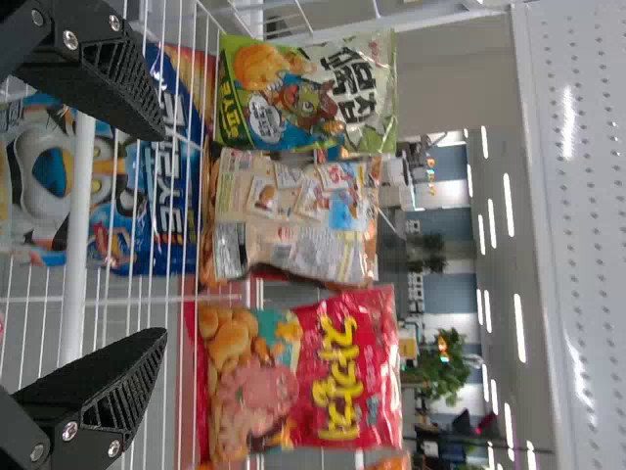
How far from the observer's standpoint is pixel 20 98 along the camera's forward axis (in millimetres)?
435

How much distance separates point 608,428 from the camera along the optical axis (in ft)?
1.190

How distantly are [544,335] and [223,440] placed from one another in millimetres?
338

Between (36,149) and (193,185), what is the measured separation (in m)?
0.169

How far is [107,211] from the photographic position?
0.424m

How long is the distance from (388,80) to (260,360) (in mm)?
350

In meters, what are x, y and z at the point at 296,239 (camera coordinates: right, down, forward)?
(-0.021, 0.007, 0.405)

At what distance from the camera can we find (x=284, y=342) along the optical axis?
0.385 m

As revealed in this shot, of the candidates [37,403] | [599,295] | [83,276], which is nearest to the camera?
[37,403]

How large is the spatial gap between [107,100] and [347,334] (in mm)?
331

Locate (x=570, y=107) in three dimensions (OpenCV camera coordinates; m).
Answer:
(0.272, -0.135, 0.410)

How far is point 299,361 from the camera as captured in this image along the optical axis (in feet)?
1.263

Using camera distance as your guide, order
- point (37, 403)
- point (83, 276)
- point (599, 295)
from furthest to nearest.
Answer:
point (599, 295) → point (83, 276) → point (37, 403)

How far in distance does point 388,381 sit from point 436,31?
5.097ft

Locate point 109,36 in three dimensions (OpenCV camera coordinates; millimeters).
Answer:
(-65, -62, 120)

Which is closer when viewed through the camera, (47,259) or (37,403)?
(37,403)

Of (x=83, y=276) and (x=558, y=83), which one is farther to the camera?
(x=558, y=83)

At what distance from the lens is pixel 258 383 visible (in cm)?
37.7

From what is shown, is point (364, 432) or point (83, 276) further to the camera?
point (364, 432)

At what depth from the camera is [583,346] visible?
14.82 inches

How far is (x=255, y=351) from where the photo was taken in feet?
1.250

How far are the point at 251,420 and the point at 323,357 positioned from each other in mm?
91

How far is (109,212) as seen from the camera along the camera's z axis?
42.4cm
